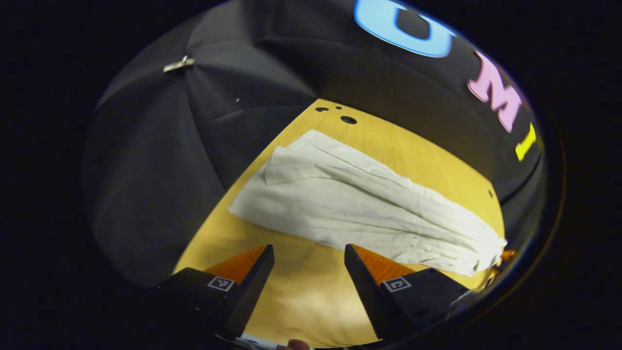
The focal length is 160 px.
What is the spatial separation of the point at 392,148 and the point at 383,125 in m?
0.16

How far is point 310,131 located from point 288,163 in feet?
0.45

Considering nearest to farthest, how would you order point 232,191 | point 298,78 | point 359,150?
point 232,191
point 359,150
point 298,78

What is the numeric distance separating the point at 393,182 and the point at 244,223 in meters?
0.28

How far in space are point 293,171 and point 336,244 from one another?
144mm

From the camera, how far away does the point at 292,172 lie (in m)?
0.25

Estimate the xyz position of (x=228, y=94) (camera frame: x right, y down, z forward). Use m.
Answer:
(-0.284, -0.323, 0.408)

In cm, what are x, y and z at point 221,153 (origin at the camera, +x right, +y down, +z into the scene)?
(-34.0, -10.1, 51.7)

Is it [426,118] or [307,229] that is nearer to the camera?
[307,229]

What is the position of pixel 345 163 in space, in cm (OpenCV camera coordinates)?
(6.7, -3.1, 29.4)

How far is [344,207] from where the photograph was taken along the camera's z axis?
0.710 ft

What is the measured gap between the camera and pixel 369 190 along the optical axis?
0.817ft

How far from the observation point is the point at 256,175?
0.24 metres

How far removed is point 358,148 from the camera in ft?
1.15

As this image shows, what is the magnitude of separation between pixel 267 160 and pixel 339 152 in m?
0.15

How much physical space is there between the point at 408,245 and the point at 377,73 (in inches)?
20.91

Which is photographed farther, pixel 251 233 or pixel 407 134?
pixel 407 134

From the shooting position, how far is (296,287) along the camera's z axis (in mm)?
132

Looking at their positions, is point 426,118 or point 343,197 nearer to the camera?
point 343,197

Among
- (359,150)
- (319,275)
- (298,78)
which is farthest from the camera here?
(298,78)

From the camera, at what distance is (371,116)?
20.87 inches

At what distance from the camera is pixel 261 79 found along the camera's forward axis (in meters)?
0.42

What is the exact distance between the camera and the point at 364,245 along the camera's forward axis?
0.582 feet
